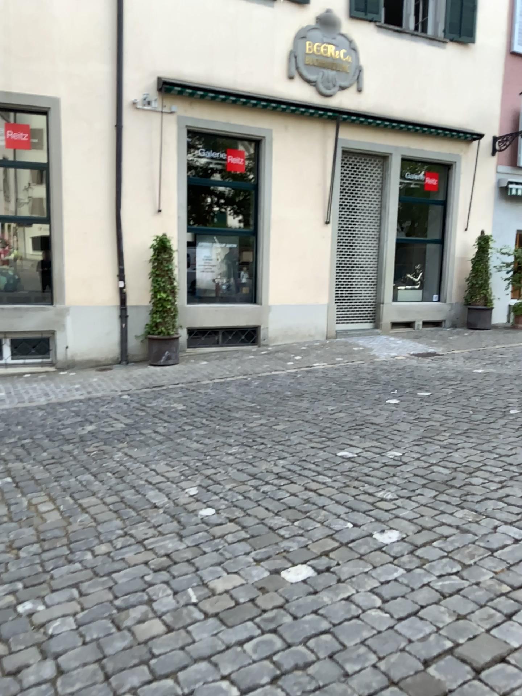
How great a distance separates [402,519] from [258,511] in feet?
2.77

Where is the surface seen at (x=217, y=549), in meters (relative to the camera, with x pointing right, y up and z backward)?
(-0.23, -1.06, -2.99)

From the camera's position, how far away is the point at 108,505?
3711 millimetres

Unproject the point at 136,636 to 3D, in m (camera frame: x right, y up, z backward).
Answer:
(-0.50, -1.15, -2.29)

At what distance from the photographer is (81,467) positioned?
14.9 ft

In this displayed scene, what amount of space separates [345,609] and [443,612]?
0.39 metres

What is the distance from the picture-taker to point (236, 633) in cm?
226

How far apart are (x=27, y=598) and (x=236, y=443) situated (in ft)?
8.22

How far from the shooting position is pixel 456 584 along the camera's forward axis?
2506 millimetres

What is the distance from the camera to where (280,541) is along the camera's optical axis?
3033 mm

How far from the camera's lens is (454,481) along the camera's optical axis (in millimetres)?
3748

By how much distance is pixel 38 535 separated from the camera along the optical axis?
10.8ft

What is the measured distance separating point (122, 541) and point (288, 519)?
933 mm

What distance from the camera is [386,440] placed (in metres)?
4.75

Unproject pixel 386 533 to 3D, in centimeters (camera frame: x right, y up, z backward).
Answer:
(66, -99, -304)

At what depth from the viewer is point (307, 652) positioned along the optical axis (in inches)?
83.7
